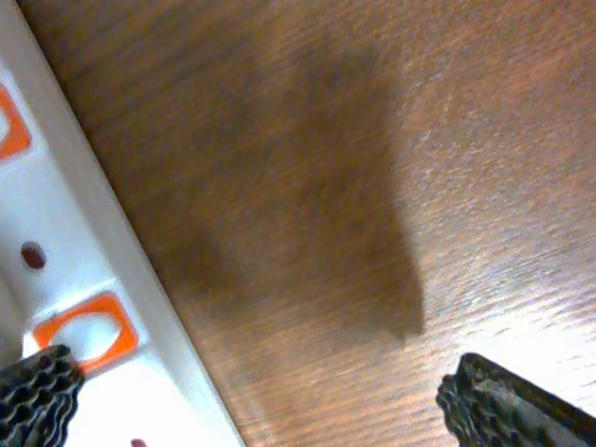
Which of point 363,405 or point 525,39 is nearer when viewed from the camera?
point 525,39

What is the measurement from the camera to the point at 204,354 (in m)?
0.120

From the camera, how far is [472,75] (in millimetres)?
98

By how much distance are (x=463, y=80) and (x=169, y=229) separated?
8.5 cm

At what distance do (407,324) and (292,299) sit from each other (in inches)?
1.27

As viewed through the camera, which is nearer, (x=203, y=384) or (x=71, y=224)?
(x=71, y=224)

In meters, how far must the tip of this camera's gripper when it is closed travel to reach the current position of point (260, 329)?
0.023

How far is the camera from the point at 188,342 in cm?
11.5

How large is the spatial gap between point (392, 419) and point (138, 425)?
7.2 centimetres

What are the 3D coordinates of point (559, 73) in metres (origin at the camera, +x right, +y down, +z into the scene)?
(0.060, -0.035, 0.097)

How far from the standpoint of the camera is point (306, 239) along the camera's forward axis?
4.33 inches

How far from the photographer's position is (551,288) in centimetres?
10.9

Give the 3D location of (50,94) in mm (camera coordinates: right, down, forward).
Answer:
(-63, -33, 97)

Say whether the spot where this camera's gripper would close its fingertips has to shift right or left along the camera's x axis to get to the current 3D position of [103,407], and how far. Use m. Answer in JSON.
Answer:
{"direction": "left", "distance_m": 0.041}

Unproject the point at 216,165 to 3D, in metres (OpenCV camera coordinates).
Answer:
(-0.022, -0.016, 0.107)

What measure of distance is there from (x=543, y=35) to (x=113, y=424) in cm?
13.9

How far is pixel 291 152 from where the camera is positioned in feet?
0.346

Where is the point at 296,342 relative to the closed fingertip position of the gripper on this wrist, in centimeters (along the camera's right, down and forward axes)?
(0.7, 0.0, 2.2)

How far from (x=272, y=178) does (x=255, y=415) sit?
0.073 metres

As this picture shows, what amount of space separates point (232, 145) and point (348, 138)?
30 mm

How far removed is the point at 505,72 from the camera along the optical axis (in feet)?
0.321

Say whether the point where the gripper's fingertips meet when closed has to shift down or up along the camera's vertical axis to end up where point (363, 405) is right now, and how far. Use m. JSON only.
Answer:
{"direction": "down", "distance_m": 0.019}

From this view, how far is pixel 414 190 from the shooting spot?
105 mm

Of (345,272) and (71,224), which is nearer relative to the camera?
(71,224)

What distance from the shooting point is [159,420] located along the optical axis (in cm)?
9.9
